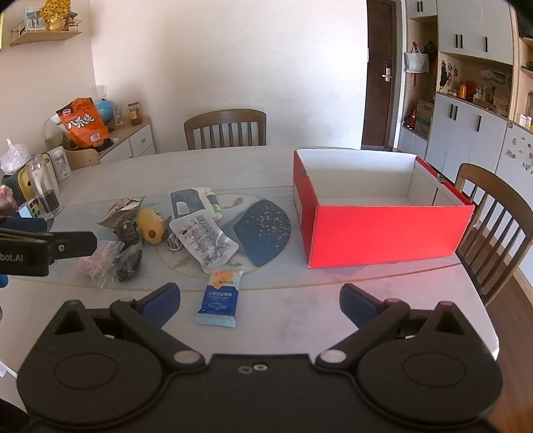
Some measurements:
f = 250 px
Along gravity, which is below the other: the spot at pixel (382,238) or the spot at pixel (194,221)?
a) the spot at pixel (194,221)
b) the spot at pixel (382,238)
a)
